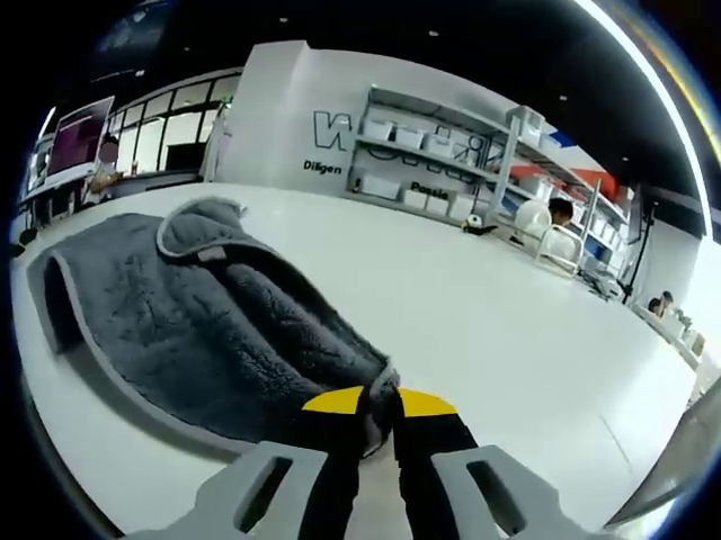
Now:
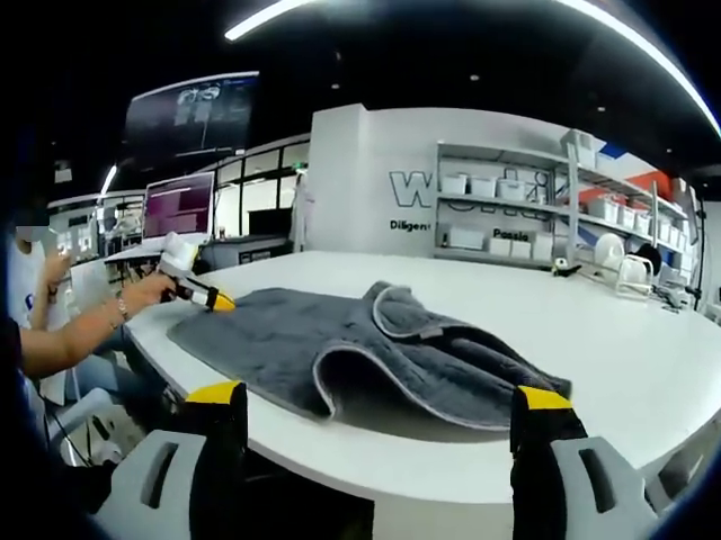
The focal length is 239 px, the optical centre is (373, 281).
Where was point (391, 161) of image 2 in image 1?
[320, 101]
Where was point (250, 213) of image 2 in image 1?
[169, 147]
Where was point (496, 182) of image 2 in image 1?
[424, 135]
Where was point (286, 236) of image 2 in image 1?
[196, 171]
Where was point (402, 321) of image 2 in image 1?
[187, 236]
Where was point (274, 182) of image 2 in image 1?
[198, 116]
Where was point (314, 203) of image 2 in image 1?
[232, 137]
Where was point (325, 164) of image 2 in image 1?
[251, 98]
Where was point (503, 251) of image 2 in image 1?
[417, 204]
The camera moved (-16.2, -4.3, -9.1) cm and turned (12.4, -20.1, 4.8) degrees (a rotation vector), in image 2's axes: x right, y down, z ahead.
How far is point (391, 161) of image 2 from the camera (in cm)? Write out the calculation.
In image 1: (320, 101)
Lens distortion: too large to triangulate
Depth ≈ 275.9 cm
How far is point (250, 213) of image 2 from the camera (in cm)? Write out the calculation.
In image 1: (169, 147)
Lens distortion: too large to triangulate
Depth ≈ 391.8 cm
